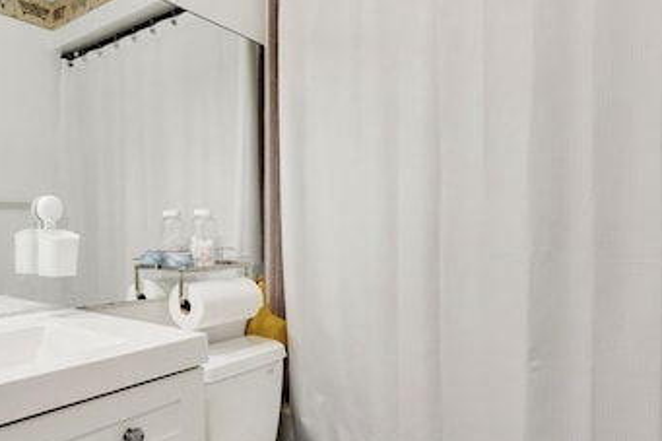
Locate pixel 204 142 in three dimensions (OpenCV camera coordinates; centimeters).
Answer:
(-45, -27, 161)

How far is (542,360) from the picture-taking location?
137cm

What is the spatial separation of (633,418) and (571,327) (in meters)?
0.23

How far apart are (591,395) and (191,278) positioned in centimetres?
109

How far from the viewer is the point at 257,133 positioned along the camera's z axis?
5.85 ft

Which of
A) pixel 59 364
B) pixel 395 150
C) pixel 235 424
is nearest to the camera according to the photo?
pixel 59 364

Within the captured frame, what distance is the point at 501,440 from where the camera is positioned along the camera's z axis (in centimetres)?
141

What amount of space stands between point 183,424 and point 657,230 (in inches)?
44.4

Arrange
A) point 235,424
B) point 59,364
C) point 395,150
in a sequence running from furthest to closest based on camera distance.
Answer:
1. point 395,150
2. point 235,424
3. point 59,364

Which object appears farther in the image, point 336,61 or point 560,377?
point 336,61

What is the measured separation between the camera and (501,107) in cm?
140

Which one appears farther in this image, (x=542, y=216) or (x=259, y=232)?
(x=259, y=232)

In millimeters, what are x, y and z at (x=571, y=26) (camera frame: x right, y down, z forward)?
(561, -474, 1334)

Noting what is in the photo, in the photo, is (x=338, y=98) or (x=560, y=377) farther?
(x=338, y=98)

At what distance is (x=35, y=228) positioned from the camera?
43.7 inches

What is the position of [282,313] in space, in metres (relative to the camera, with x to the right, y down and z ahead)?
(-0.20, 0.34, 1.76)

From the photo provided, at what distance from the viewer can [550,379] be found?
1.36m

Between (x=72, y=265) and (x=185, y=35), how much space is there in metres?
0.85

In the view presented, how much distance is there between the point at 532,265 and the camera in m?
1.36

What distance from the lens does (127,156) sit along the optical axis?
136 cm

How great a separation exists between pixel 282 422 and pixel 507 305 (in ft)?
2.83

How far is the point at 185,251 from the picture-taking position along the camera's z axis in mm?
1497

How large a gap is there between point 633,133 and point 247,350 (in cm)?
111
